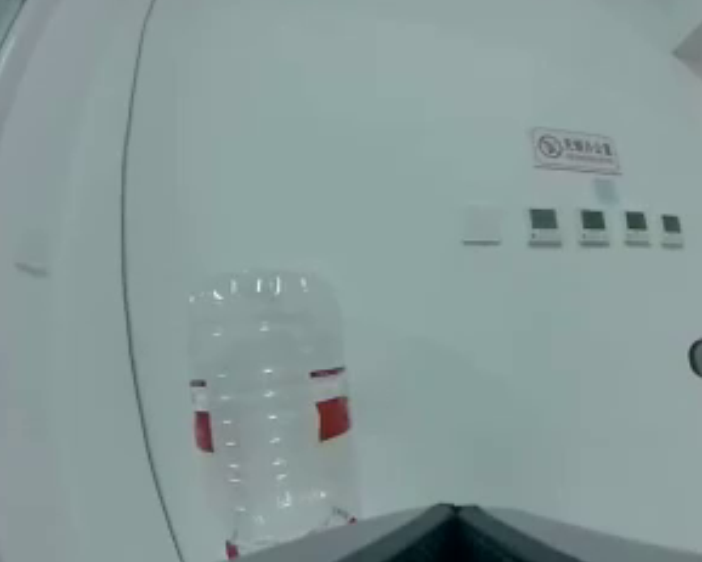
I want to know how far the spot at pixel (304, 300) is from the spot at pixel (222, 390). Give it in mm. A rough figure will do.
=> 170 mm.
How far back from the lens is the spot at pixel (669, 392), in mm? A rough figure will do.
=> 668 mm.
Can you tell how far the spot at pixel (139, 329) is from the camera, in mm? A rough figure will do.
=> 755 mm.
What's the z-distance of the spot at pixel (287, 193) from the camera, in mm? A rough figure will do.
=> 807 mm.
